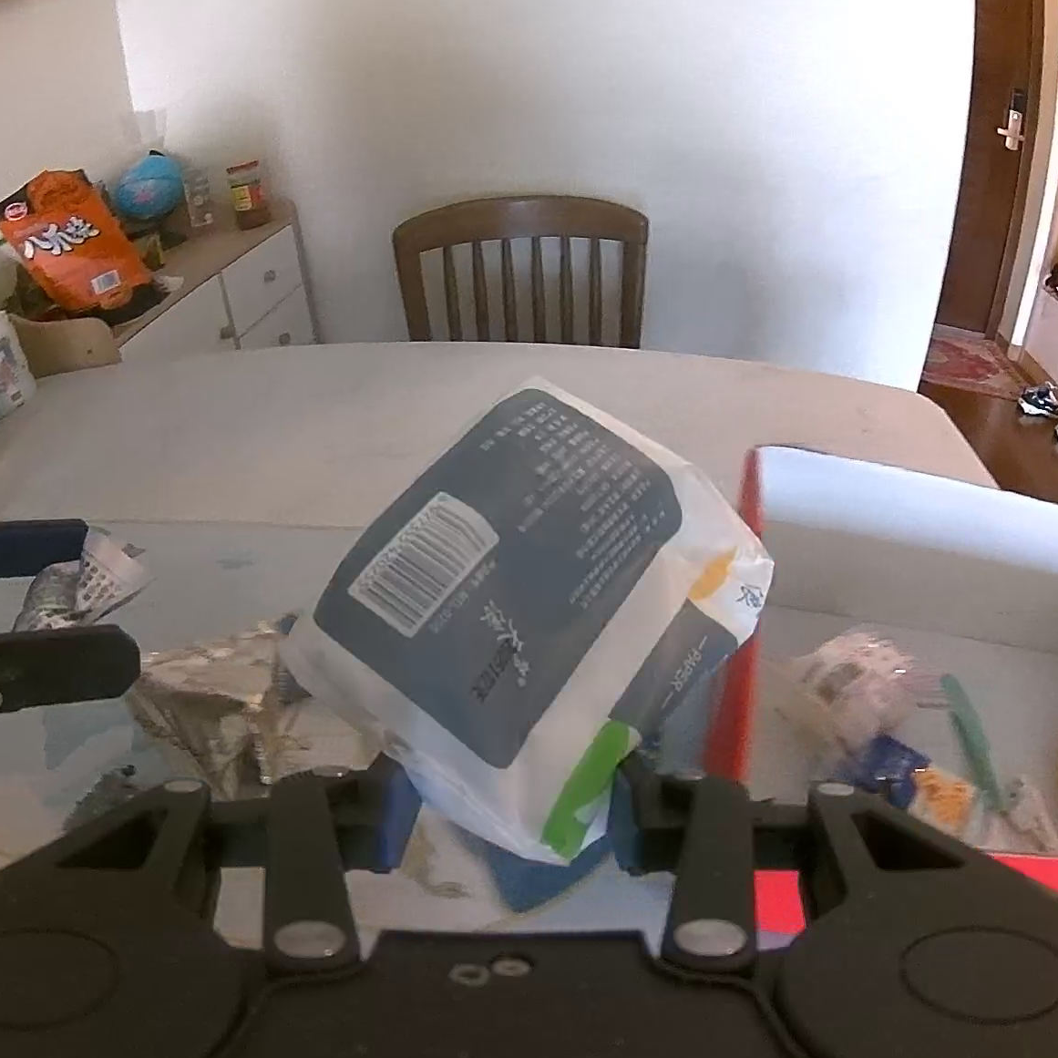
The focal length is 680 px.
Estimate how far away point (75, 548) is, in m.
0.183
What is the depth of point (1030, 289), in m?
2.030
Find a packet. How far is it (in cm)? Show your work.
Location: (560, 577)
Edges: (390, 506), (665, 714)
Apparent size = √((665 − 390)² + (714 − 506)²) = 345 px
Physical size ≈ 7.1 cm
Distance from the camera = focal length × physical size / apparent size = 680 × 7.1 / 345 = 14.0 cm
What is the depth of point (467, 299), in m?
1.184
